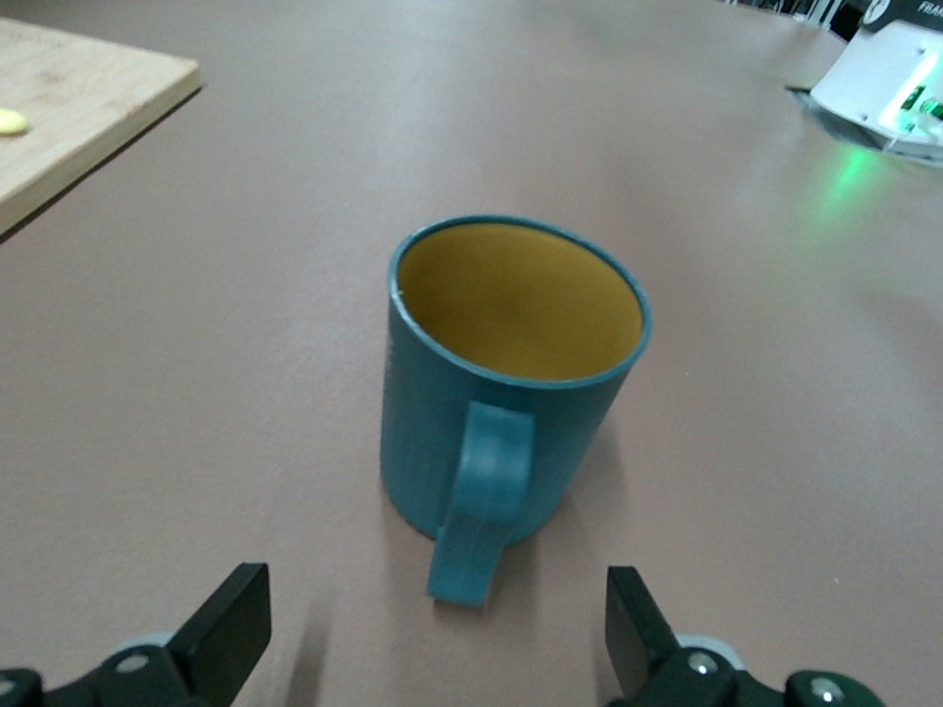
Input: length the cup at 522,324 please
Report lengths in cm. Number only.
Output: 11.5
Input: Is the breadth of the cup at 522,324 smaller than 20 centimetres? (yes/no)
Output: Yes
